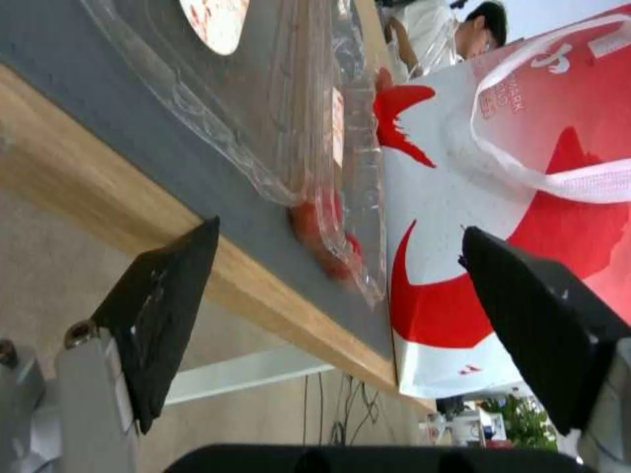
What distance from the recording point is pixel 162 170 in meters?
0.111

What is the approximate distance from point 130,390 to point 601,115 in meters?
0.346

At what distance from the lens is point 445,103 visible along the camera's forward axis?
0.359 metres

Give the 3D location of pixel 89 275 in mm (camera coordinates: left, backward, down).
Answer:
(534, -746, 67)

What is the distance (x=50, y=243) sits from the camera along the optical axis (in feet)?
2.250

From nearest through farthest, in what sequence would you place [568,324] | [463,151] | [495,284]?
[568,324], [495,284], [463,151]

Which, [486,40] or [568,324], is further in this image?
[486,40]

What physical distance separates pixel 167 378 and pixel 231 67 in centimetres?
11.1

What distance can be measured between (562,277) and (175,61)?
14.0 centimetres

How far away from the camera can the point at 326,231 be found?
186mm

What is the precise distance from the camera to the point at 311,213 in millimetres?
183

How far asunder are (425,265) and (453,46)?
76.96 inches

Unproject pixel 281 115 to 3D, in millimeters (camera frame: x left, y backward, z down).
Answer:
(19, -186, -53)

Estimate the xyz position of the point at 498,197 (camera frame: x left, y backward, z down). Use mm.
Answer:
(-172, -297, -28)

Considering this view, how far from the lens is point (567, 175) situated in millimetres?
236

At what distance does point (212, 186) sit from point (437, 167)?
0.276m

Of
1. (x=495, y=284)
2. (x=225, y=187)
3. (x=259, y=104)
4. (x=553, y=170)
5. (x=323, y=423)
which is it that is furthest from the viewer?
(x=323, y=423)

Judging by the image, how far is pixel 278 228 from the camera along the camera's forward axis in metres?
0.175

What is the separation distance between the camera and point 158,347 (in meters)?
0.086

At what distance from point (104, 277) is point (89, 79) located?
83.0 centimetres

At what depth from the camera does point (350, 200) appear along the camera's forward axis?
0.848 ft

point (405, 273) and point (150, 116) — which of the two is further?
point (405, 273)

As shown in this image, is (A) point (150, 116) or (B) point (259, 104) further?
(B) point (259, 104)
